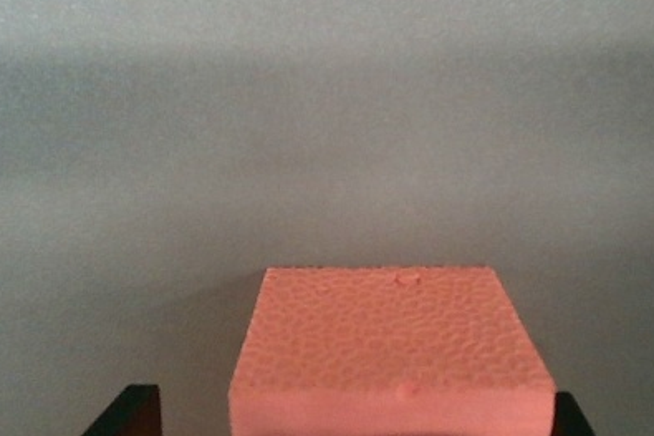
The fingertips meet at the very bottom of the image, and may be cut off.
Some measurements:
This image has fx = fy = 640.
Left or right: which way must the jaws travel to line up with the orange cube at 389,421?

Right.

